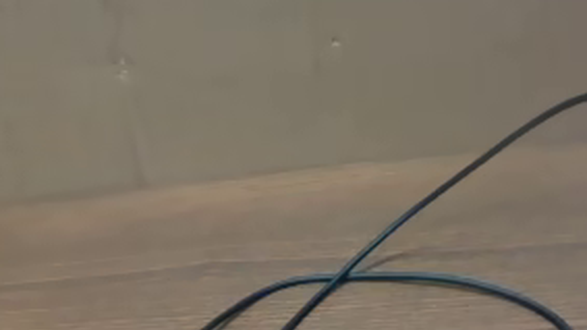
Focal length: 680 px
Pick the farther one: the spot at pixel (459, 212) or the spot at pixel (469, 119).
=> the spot at pixel (469, 119)
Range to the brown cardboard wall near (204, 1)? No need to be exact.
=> 59 cm
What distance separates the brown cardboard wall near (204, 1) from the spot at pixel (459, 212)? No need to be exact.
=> 28 cm
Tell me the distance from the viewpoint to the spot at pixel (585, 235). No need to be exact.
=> 49 cm
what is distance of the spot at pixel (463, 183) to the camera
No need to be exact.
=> 58 cm
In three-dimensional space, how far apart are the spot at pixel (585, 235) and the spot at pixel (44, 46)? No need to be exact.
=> 47 cm
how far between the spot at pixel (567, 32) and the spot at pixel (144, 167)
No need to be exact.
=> 39 cm
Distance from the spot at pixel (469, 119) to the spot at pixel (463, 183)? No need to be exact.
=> 8 cm
